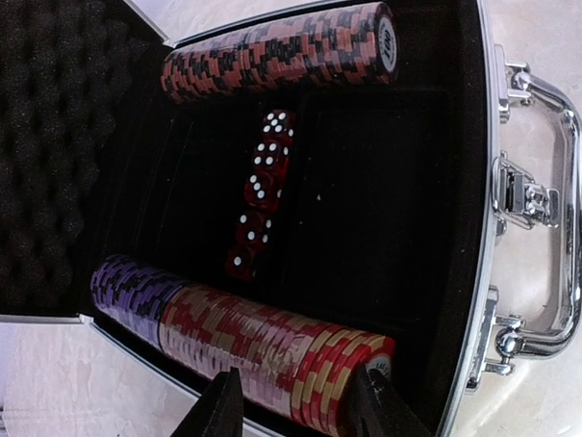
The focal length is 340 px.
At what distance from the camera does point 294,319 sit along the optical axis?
119 millimetres

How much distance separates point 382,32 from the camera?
12.8 centimetres

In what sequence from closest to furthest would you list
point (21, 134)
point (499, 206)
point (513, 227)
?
point (499, 206), point (513, 227), point (21, 134)

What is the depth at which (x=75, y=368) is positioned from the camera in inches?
9.46

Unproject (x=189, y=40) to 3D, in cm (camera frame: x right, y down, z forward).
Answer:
(-7.0, -12.1, 20.3)

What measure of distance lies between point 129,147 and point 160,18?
0.754 ft

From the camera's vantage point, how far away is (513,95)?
102 mm

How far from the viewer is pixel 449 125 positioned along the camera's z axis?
116 millimetres

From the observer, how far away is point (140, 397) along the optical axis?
19.2 cm

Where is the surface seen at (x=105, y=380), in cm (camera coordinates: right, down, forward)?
(-14.3, 12.5, 21.4)

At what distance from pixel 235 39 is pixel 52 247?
15.8 centimetres

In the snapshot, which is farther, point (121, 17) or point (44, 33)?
point (121, 17)

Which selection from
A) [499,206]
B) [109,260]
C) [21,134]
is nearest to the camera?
[499,206]

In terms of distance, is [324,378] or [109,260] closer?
[324,378]

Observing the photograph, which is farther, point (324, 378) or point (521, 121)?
point (521, 121)

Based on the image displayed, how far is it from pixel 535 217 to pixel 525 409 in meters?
0.074

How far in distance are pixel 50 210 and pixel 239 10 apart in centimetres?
21.0

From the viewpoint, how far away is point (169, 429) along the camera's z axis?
17.3 centimetres

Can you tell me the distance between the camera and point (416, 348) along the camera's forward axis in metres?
0.104

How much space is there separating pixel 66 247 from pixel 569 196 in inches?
10.17

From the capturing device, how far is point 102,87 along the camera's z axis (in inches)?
7.23

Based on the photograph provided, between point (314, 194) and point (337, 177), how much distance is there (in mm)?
13

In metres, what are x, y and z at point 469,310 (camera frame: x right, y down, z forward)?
(0.053, 0.028, 0.090)
